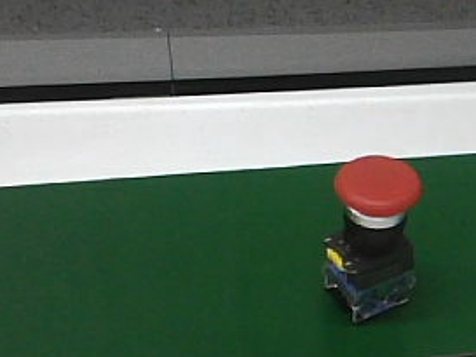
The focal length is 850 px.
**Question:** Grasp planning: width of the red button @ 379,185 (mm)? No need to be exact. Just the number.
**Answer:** 37

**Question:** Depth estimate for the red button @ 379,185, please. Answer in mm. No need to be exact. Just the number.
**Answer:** 372

